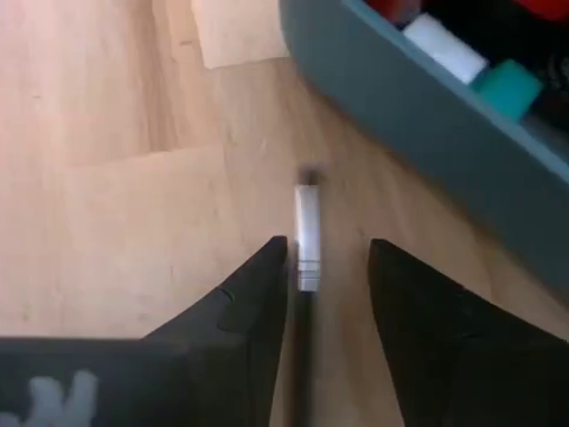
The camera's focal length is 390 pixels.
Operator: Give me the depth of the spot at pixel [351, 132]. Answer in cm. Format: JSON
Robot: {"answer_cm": 12.4}
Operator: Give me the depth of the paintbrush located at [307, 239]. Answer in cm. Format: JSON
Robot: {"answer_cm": 11.2}
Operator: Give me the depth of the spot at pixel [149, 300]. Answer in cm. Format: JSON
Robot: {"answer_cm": 10.7}
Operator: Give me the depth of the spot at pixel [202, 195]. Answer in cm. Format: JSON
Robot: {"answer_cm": 11.5}
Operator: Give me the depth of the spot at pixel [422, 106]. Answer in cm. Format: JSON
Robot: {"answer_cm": 8.2}
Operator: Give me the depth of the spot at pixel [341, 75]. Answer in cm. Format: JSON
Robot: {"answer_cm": 9.7}
